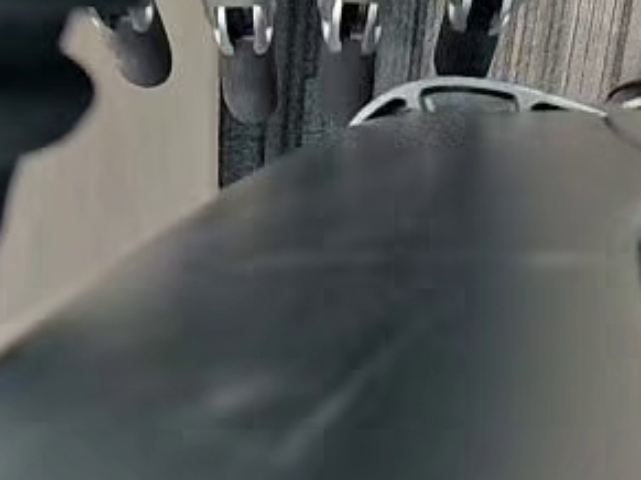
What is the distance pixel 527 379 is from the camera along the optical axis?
0.096 meters

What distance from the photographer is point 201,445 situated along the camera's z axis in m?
0.079

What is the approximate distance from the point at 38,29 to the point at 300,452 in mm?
54

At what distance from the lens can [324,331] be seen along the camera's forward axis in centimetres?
10.0

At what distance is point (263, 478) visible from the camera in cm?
7.5

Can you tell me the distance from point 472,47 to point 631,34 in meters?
0.437

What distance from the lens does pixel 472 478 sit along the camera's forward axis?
0.079 metres

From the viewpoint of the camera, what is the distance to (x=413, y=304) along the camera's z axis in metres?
0.109

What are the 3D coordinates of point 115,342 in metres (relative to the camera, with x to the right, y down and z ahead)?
(-0.029, 0.015, 0.092)

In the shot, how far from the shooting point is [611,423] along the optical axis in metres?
0.092

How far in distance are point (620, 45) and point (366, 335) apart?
1.744 ft

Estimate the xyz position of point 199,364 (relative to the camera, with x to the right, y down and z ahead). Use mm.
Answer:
(-17, 17, 91)

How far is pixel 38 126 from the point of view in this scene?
0.208 ft

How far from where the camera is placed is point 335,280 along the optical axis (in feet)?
0.372

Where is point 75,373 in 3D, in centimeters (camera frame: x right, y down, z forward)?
(-3.2, 1.8, 8.6)

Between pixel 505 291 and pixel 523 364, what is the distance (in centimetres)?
1.9

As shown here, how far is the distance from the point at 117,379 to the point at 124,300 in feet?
0.057

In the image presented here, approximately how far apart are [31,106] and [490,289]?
0.263 feet
